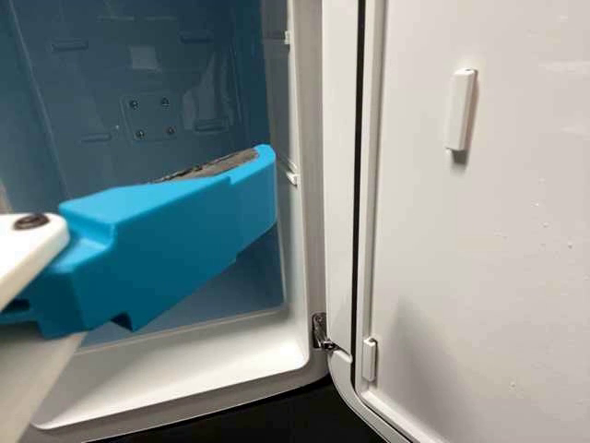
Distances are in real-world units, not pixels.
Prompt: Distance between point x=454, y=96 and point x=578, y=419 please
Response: Approximately 15.5 cm.

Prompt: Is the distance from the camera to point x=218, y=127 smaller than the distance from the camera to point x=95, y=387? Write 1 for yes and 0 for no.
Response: 0

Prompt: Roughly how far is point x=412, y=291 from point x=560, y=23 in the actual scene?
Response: Close to 14.7 cm.

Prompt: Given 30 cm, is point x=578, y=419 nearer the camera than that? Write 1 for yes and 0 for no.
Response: 1

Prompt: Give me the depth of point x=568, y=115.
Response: About 15.0 cm from the camera.

